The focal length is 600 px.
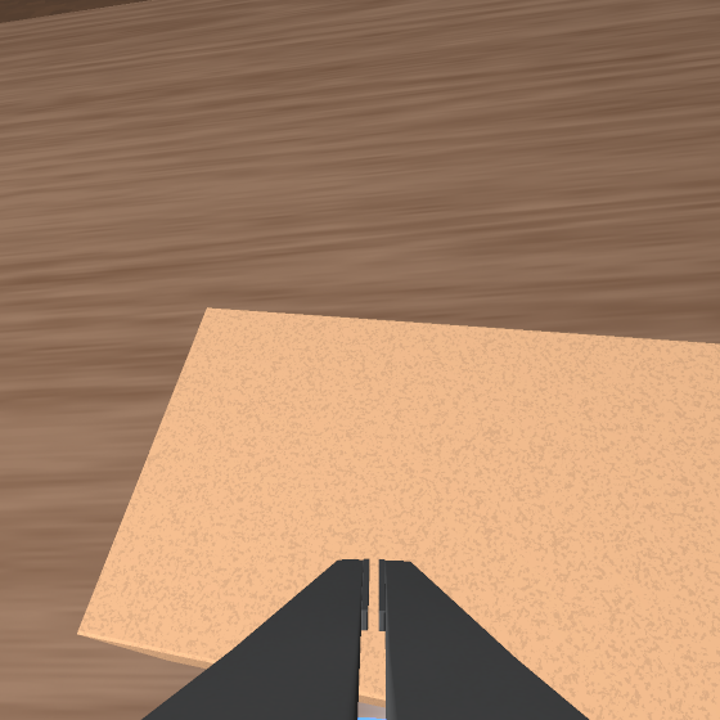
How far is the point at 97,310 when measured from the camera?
0.30 meters

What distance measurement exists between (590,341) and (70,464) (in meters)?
0.21

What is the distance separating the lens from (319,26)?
1.333ft

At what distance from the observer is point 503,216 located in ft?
0.95

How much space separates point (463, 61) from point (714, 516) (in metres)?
0.31

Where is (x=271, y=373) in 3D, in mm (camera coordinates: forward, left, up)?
(189, 28, -4)

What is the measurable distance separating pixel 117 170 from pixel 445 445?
284 mm

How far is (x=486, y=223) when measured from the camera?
0.29 m

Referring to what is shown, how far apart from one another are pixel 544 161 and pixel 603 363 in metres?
0.17

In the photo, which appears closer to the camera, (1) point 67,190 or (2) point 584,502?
(2) point 584,502

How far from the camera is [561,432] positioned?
0.16 m

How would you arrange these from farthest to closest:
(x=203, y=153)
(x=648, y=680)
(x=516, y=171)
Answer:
(x=203, y=153) > (x=516, y=171) > (x=648, y=680)

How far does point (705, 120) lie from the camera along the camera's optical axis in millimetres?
304

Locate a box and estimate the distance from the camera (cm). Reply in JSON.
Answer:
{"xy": [445, 481], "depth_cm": 16.2}

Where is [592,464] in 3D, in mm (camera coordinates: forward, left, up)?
(158, -61, -27)

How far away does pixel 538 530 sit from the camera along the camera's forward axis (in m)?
0.15

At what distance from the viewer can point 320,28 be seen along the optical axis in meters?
0.40

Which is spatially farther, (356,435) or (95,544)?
(95,544)
